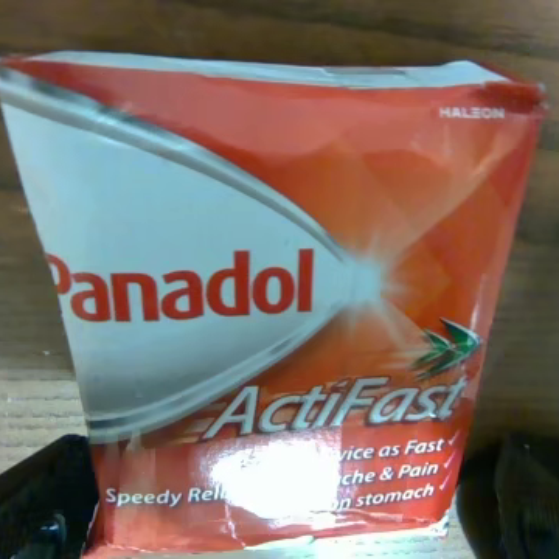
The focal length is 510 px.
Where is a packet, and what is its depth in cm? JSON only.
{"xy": [275, 202], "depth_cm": 6.0}
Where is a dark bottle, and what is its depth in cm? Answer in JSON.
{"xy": [555, 503], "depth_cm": 7.6}
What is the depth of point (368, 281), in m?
0.07
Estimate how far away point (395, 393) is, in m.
0.07
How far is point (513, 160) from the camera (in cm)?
6.4
